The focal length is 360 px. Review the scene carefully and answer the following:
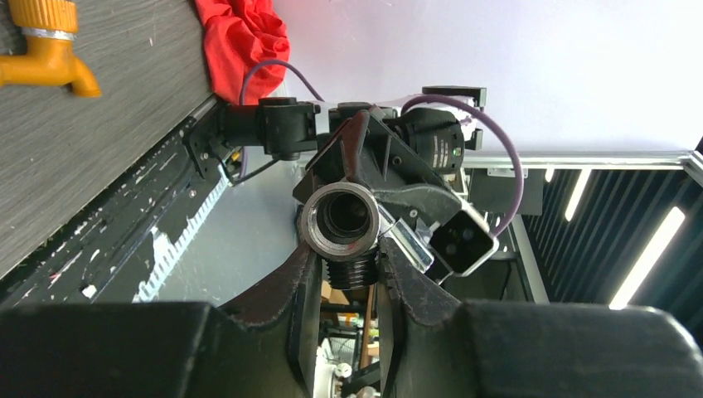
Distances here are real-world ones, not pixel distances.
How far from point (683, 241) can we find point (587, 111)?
2.432 meters

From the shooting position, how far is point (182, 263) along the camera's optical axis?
46.4cm

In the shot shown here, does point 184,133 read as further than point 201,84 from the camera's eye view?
No

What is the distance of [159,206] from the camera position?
1.373ft

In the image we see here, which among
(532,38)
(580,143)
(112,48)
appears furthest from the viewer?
(580,143)

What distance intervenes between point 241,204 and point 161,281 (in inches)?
8.99

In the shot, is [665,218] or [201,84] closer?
[201,84]

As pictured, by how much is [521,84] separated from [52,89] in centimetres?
77.4

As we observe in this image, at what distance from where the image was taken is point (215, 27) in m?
0.494

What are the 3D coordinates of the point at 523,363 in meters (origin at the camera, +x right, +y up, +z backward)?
(0.015, -0.014, -0.031)

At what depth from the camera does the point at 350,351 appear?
3.963 m

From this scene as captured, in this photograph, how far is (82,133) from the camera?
0.316 meters

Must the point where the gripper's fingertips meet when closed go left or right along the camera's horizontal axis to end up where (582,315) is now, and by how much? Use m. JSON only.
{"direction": "right", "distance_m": 0.024}

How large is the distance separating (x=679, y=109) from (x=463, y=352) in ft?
3.260

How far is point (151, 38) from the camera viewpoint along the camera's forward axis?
39.8 centimetres

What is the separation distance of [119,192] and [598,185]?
402.9 cm

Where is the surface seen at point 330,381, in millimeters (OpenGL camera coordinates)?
(-60, -516, -1024)

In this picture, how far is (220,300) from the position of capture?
0.563 meters

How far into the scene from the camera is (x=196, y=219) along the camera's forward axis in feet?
1.609

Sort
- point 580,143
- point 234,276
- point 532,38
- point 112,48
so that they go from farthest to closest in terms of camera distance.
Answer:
1. point 580,143
2. point 532,38
3. point 234,276
4. point 112,48

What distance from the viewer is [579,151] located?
0.827 metres

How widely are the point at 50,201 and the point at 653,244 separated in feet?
11.194

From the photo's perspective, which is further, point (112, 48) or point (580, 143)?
point (580, 143)

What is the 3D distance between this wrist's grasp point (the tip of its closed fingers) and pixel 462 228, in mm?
164

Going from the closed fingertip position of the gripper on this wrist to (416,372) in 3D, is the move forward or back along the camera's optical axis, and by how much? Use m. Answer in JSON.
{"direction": "back", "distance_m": 0.092}

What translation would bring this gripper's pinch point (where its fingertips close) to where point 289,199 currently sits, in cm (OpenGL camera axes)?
(-15.0, 2.3, -74.1)

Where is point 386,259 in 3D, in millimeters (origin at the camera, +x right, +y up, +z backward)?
(11, -18, -113)
